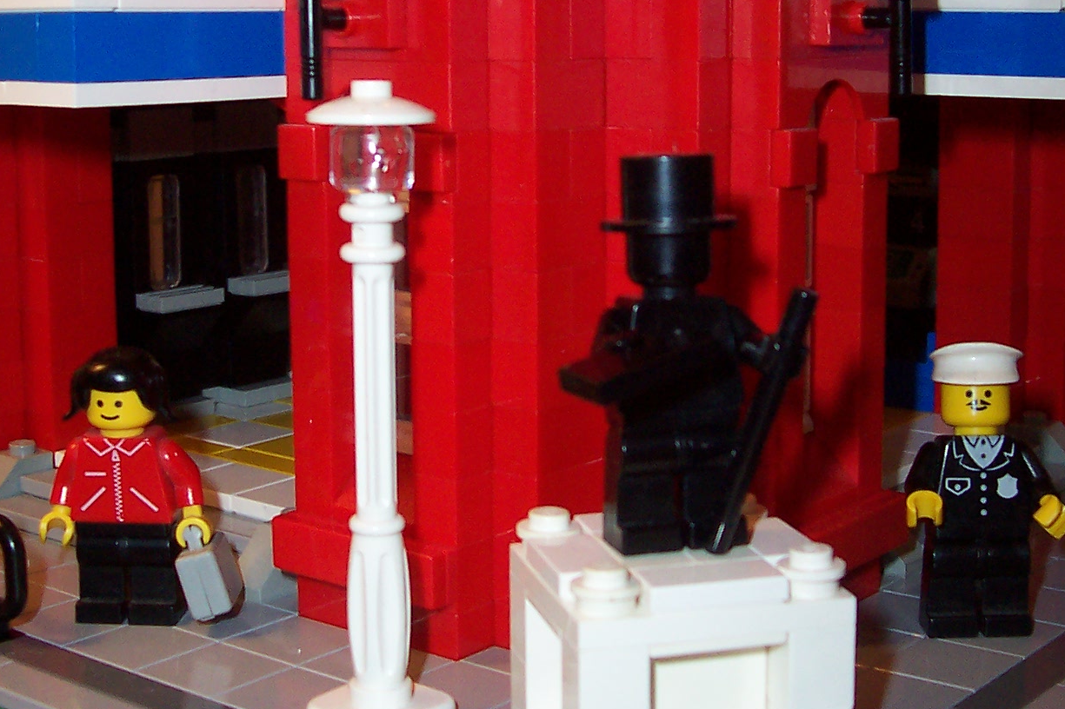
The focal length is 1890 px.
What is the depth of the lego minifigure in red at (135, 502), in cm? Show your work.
Edges: (144, 351), (84, 622)
True size ≈ 4.2 cm
Size in the image = √((144 - 84)² + (622 - 351)²) = 278 px
Depth = focal length × true size / size in the image = 1890 × 4.2 / 278 = 28.6 cm
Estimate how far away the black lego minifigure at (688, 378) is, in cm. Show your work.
Edges: (711, 161), (605, 528)
True size ≈ 4.4 cm
Size in the image = √((711 - 605)² + (528 - 161)²) = 382 px
Depth = focal length × true size / size in the image = 1890 × 4.4 / 382 = 21.8 cm
